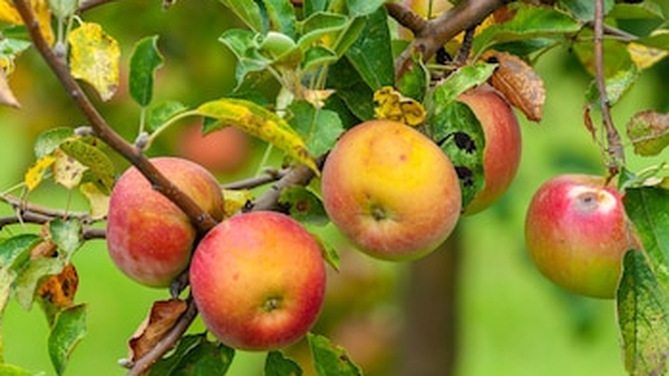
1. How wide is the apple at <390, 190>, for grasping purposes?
0.07 m
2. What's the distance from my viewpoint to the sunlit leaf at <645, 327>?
1.38 m
